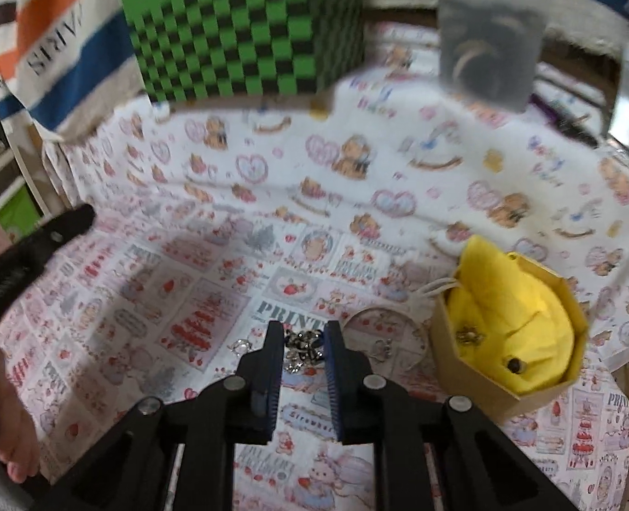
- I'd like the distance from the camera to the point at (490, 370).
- 125 mm
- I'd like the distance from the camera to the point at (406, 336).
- 196 mm
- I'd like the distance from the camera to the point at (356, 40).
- 196 mm
